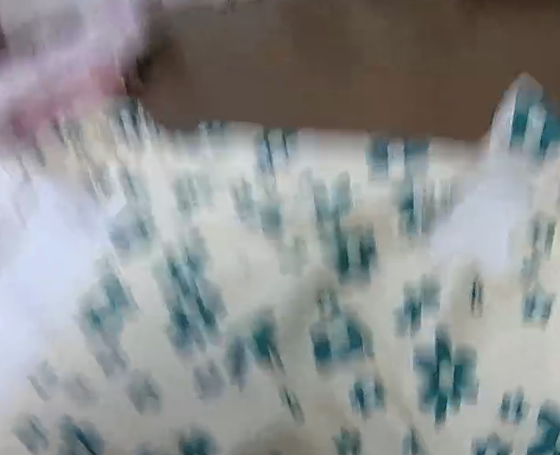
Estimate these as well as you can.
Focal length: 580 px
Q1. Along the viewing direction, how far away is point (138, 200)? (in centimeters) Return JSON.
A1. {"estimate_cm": 35.9}

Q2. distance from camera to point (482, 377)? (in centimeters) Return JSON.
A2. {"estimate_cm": 21.1}

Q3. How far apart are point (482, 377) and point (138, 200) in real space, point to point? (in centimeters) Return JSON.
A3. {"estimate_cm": 23.4}

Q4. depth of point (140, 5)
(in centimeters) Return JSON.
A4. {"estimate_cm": 60.7}

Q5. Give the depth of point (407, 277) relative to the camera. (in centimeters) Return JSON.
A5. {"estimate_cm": 25.3}

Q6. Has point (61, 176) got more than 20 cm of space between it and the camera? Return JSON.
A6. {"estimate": true}

